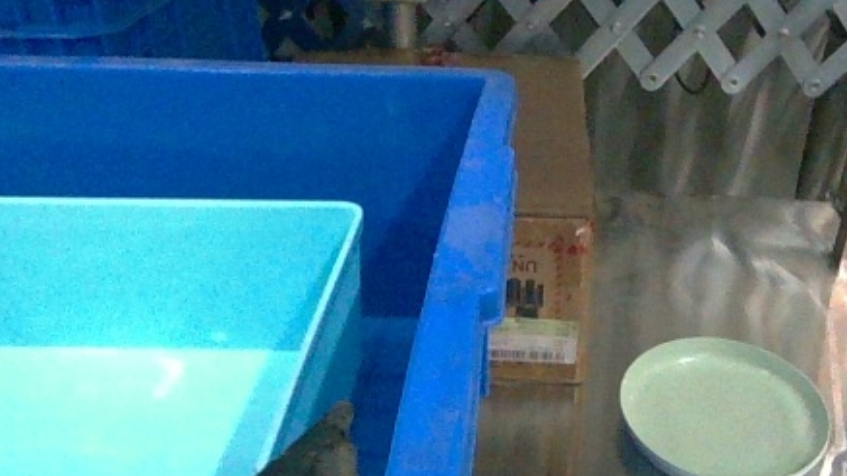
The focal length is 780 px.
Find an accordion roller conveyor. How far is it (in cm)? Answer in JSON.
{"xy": [673, 18], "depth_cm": 120.9}
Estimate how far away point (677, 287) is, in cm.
93.4
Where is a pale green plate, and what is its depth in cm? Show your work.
Position in the image: (726, 415)
Edges: (621, 416), (828, 416)
Span in the image = 828 - 621 = 207 px
Real span ≈ 19.4 cm
Distance = focal length * real span / span in the image = 780 * 19.4 / 207 = 73.1 cm
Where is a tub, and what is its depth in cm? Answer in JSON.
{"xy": [111, 349], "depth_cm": 49.7}
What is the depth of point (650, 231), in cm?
106.5
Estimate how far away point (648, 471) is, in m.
0.669
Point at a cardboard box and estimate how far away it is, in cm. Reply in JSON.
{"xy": [540, 250], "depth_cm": 70.0}
